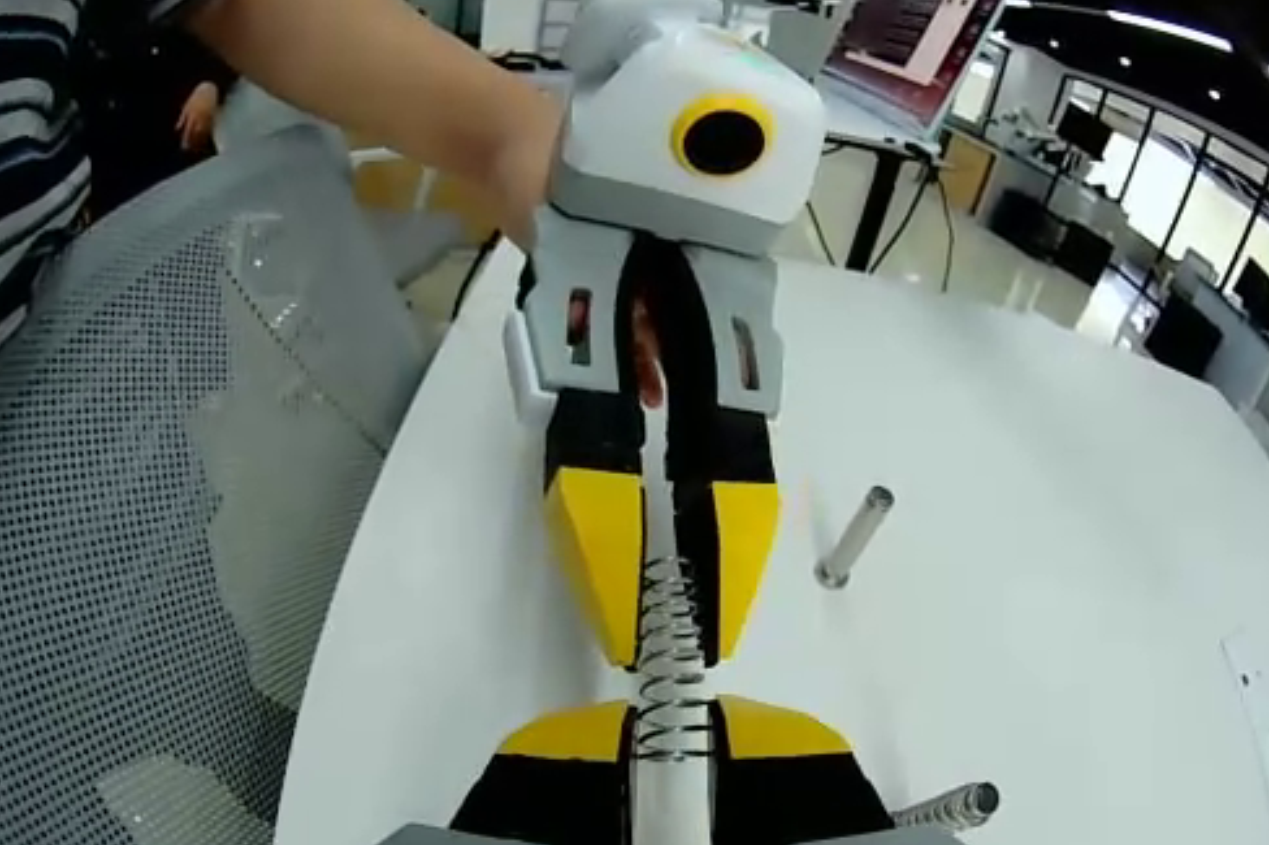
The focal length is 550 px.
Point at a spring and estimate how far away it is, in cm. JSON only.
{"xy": [674, 731], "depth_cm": 11.9}
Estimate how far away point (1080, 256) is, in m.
3.55
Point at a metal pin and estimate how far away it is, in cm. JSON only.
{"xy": [836, 565], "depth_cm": 23.7}
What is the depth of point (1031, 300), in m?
2.92
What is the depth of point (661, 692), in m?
0.12
